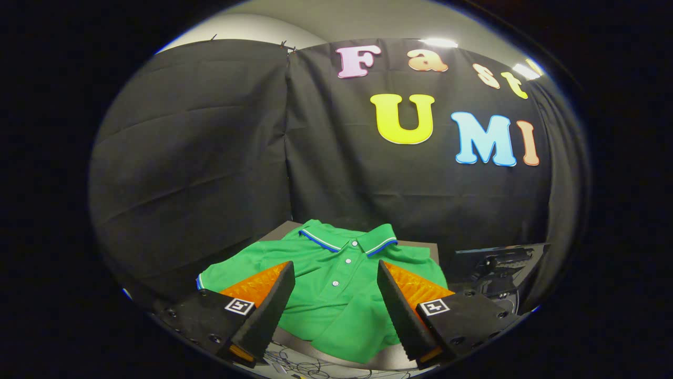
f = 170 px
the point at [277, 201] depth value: 0.85 m
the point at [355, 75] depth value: 0.73 m
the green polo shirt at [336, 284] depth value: 0.22 m
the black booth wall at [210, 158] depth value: 0.54 m
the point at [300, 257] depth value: 0.27 m
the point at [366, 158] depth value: 0.82 m
